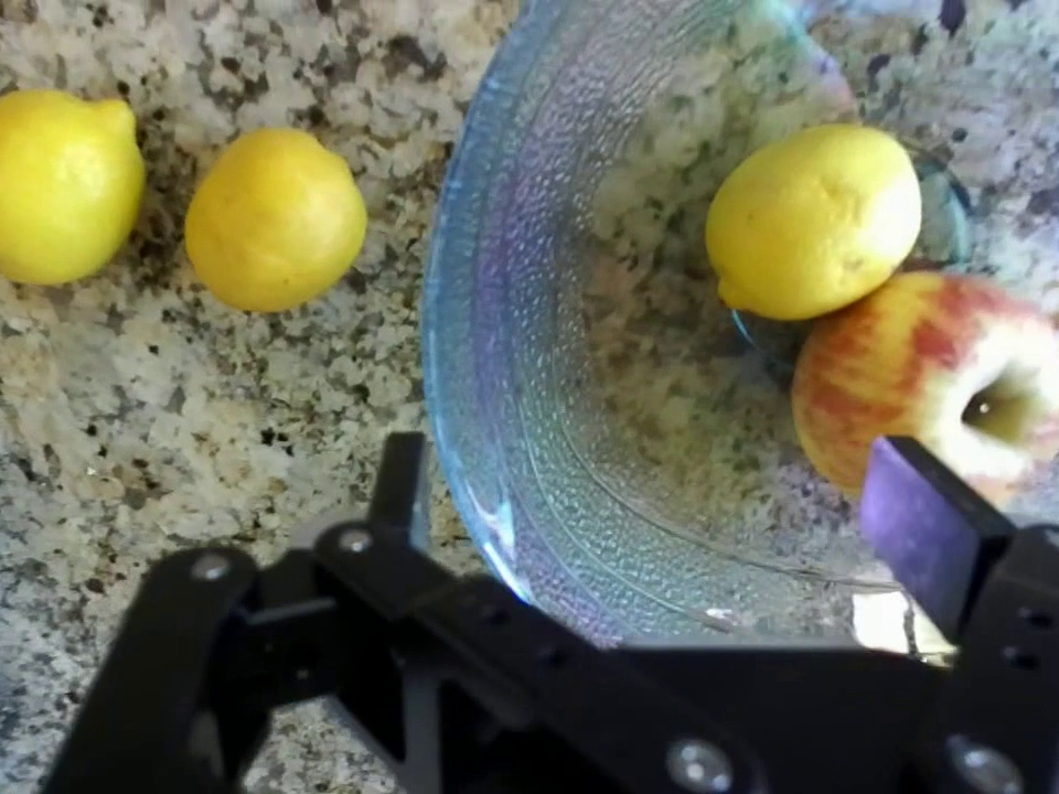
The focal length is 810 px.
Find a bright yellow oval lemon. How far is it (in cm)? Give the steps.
Pixel: (814, 221)
Edges: (783, 138), (843, 306)
Apparent size = √((843 - 783)² + (306 - 138)²) = 178 px
Real size ≈ 5.6 cm
Depth = focal length · real size / apparent size = 810 · 5.6 / 178 = 25.5 cm
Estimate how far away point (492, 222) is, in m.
0.229
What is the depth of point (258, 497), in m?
0.357
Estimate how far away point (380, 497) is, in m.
0.130
